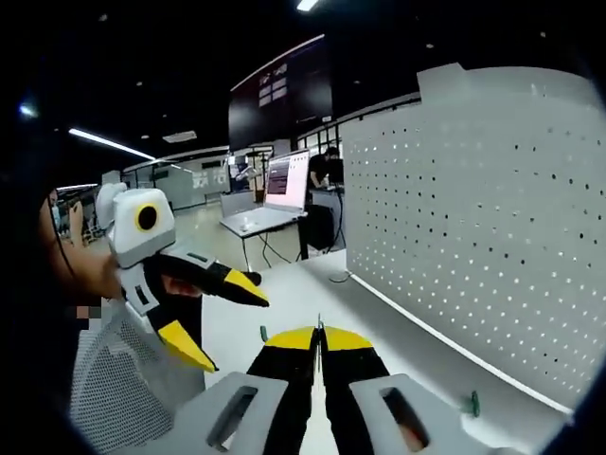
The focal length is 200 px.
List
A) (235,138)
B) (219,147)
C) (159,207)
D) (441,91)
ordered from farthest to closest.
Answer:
1. (219,147)
2. (441,91)
3. (235,138)
4. (159,207)

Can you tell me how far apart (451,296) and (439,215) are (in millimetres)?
125

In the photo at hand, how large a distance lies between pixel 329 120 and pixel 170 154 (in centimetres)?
584.9

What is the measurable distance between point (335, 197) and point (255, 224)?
2063 millimetres

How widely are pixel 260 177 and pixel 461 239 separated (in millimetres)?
4766

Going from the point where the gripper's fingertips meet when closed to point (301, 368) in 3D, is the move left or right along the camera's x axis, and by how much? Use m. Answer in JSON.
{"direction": "left", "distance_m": 0.016}

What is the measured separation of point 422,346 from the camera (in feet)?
0.85

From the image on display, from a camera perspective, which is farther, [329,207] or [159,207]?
[329,207]

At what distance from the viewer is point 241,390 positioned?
0.152 feet

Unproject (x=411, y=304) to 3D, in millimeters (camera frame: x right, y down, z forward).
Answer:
(180, 134, 327)

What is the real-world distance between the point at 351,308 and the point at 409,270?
0.14m

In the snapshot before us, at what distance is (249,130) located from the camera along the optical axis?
74.3cm

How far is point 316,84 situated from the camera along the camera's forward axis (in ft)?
1.64

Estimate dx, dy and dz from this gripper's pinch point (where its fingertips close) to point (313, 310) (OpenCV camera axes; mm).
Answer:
(-14, 105, 266)

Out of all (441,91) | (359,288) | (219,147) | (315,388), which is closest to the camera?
(315,388)

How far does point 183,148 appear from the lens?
4348mm

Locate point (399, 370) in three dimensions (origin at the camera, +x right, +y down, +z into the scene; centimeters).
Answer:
(12.4, 20.2, 22.6)

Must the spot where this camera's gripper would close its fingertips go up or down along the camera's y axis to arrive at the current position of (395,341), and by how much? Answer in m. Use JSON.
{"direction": "down", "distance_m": 0.128}

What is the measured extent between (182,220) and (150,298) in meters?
5.46

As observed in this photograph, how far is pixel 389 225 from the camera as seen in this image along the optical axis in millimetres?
355

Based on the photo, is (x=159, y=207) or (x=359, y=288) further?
(x=359, y=288)

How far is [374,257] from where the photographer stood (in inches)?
16.20

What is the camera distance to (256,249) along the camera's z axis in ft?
9.72

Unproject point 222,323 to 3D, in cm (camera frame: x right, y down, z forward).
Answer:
(-19.0, 18.6, 34.8)

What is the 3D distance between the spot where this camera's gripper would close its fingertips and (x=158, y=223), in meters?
0.18

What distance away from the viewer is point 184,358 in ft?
0.31

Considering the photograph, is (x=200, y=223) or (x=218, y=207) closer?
(x=200, y=223)
